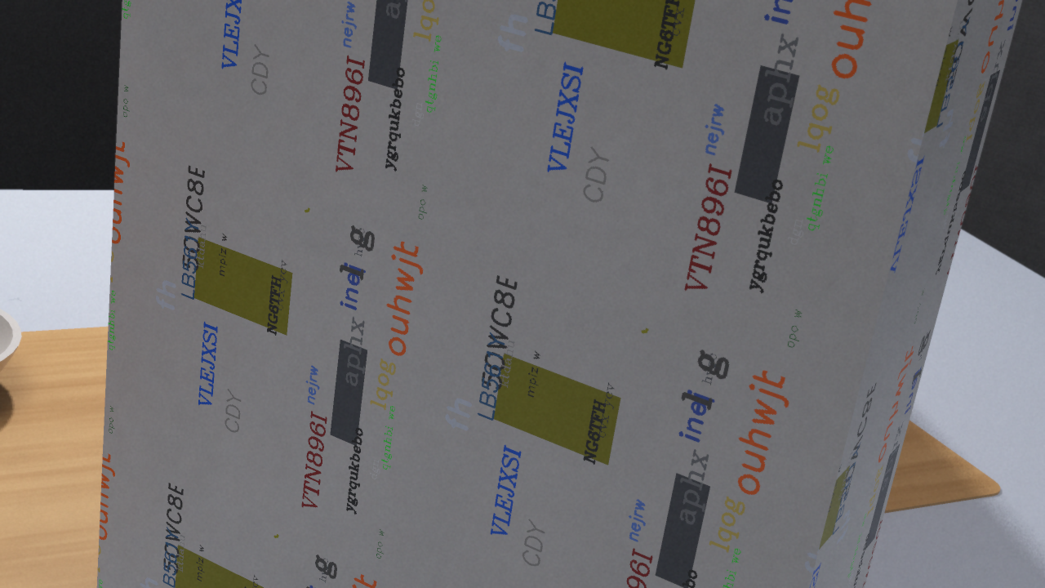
At what distance from the camera does the point at (670, 343) appear (cm)?

30.1

I'd like to know the distance between the point at (497, 461) and the point at (699, 99). [cm]

9.5

The point at (123, 376) or the point at (699, 99), farther from camera?

point at (123, 376)

Distance of the point at (676, 15) from the lens (cm)?

28.2

Determine whether the point at (497, 461) is positioned farther from the camera than the point at (86, 244). Return a boolean.

False

